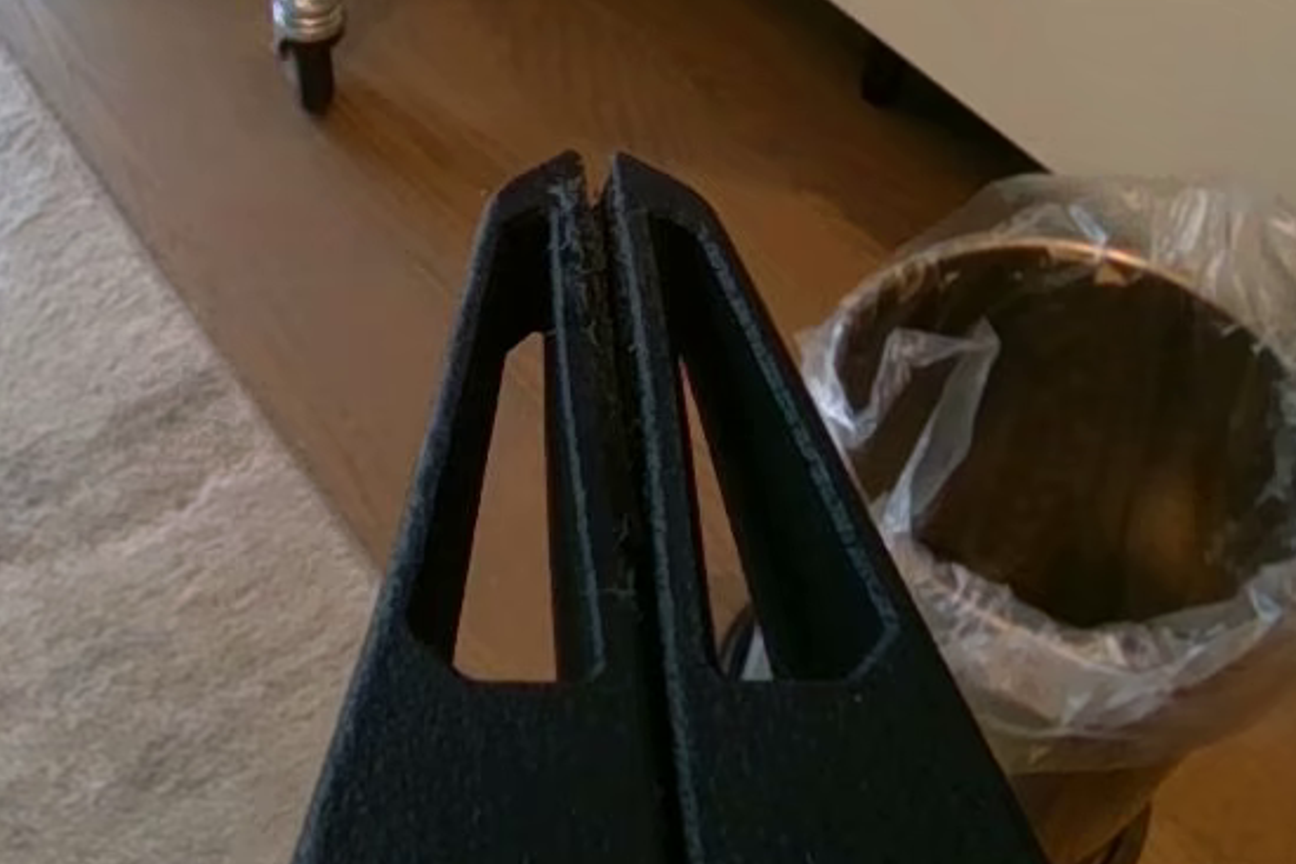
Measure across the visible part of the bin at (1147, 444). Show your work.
Real size: about 23.8 cm
Opposite edges: (1009, 179), (1281, 702)
Size in pixels = sqrt((1281 - 1009)^2 + (702 - 179)^2) = 590 px
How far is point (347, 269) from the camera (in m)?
1.051
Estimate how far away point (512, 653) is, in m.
0.841
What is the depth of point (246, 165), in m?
1.115
